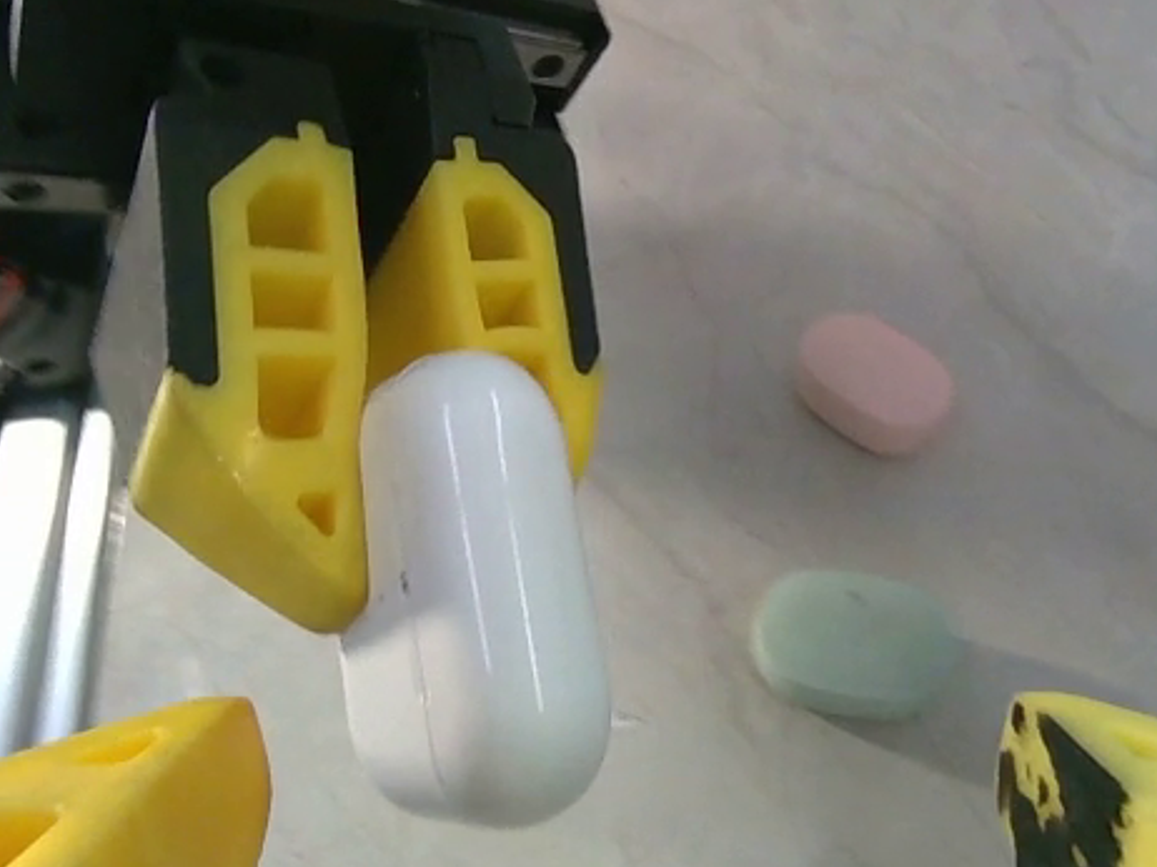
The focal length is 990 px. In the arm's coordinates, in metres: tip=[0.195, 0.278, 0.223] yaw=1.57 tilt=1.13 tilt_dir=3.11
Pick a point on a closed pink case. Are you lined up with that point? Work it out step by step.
Closed pink case: at (875, 382)
Where the gripper would land if lowered vertically: below the picture
Error right in the picture ≈ 0.101 m
Error up in the picture ≈ 0.190 m
Picture right, in the arm's axes = (cos(yaw), sin(yaw)) = (cos(1.57), sin(1.57)) = (0.001, 1.000)
Picture up, in the arm's axes = (-sin(yaw), cos(yaw)) = (-1.000, 0.001)
Move = error right · picture right + error up · picture up = 0.101 · (0.001, 1.000) + 0.190 · (-1.000, 0.001) = (-0.190, 0.101) m
Goal = tip + move = (0.195, 0.278) + (-0.190, 0.101) = (0.005, 0.379) m
Distance to move = √((-0.190)² + 0.101²) = 0.215 m
Lined up (within 0.02 m)? 0.215 ≥ 0.02, so no
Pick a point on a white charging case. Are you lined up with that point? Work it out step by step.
White charging case: at (467, 577)
Where the gripper would land if lowered vertically: below the picture
Error right in the picture ≈ -0.018 m
Error up in the picture ≈ 0.024 m
Picture right, in the arm's axes = (cos(yaw), sin(yaw)) = (cos(1.57), sin(1.57)) = (0.001, 1.000)
Picture up, in the arm's axes = (-sin(yaw), cos(yaw)) = (-1.000, 0.001)
Move = error right · picture right + error up · picture up = -0.018 · (0.001, 1.000) + 0.024 · (-1.000, 0.001) = (-0.024, -0.018) m
Goal = tip + move = (0.195, 0.278) + (-0.024, -0.018) = (0.171, 0.260) m
Distance to move = √((-0.024)² + (-0.018)²) = 0.030 m
Lined up (within 0.02 m)? 0.030 ≥ 0.02, so no
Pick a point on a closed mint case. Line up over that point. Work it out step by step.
Closed mint case: at (855, 645)
Where the gripper would land if lowered vertically: below the picture
Error right in the picture ≈ 0.078 m
Error up in the picture ≈ 0.090 m
Picture right, in the arm's axes = (cos(yaw), sin(yaw)) = (cos(1.57), sin(1.57)) = (0.001, 1.000)
Picture up, in the arm's axes = (-sin(yaw), cos(yaw)) = (-1.000, 0.001)
Move = error right · picture right + error up · picture up = 0.078 · (0.001, 1.000) + 0.090 · (-1.000, 0.001) = (-0.090, 0.078) m
Goal = tip + move = (0.195, 0.278) + (-0.090, 0.078) = (0.105, 0.356) m
Distance to move = √((-0.090)² + 0.078²) = 0.119 m
Lined up before the move (within 0.02 m)? 0.119 ≥ 0.02, so no
